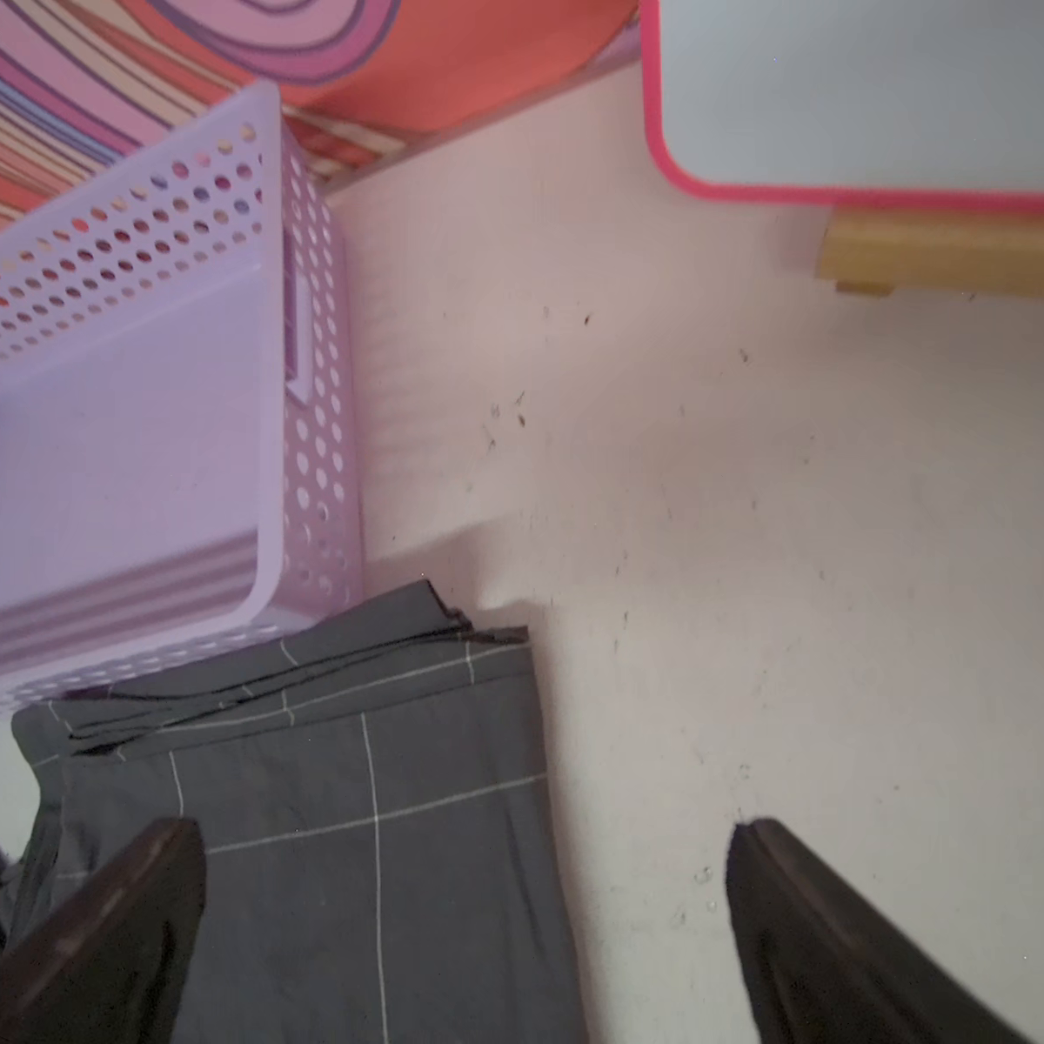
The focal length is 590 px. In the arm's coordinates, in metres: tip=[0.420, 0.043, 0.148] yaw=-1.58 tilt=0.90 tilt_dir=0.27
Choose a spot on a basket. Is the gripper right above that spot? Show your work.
Basket: at (71, 502)
Spot straight below the gripper: (606, 815)
Error right in the picture ≈ -0.315 m
Error up in the picture ≈ 0.157 m
Picture right, in the arm's axes = (cos(yaw), sin(yaw)) = (cos(-1.58), sin(-1.58)) = (-0.009, -1.000)
Picture up, in the arm's axes = (-sin(yaw), cos(yaw)) = (1.000, -0.009)
Move = error right * picture right + error up * picture up = -0.315 * (-0.009, -1.000) + 0.157 * (1.000, -0.009) = (0.160, 0.314) m
New position = tip + move = (0.420, 0.043) + (0.160, 0.314) = (0.580, 0.357) m
Distance to move = sqrt(0.160^2 + 0.314^2) = 0.352 m
Lined up (within 0.02 m)? 0.352 >= 0.02, so no
